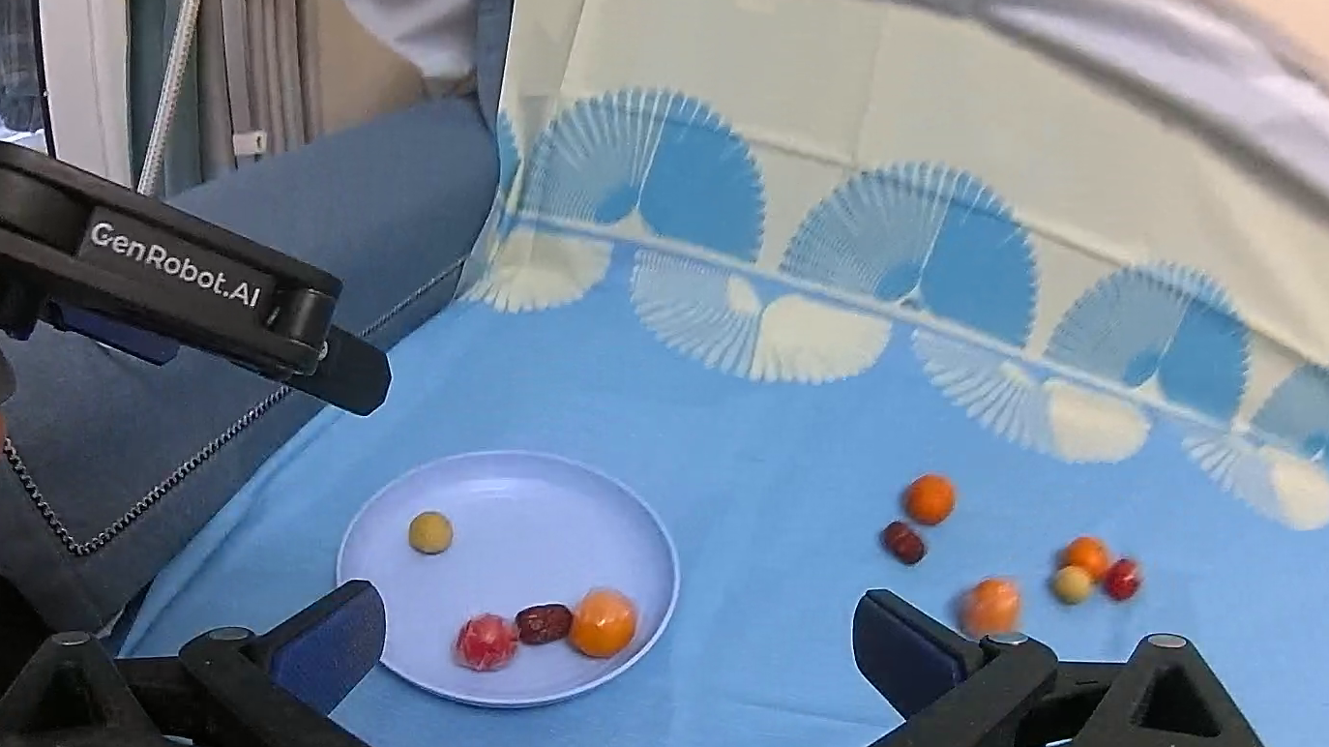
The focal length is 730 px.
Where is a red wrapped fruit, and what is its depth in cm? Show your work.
Location: (485, 642)
Edge pixels: (459, 631), (513, 655)
Size in pixels = sqrt((513 - 459)**2 + (655 - 631)**2) = 59 px
True size ~ 3.1 cm
Distance from the camera = focal length * true size / size in pixels = 730 * 3.1 / 59 = 38.4 cm
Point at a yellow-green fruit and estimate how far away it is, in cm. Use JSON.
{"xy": [430, 533], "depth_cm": 42.8}
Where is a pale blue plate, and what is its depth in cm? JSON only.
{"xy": [471, 479], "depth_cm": 47.7}
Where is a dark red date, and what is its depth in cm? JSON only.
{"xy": [542, 622], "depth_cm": 37.9}
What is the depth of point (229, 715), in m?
0.069
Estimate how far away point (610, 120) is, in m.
0.712
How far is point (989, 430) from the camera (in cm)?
59.1
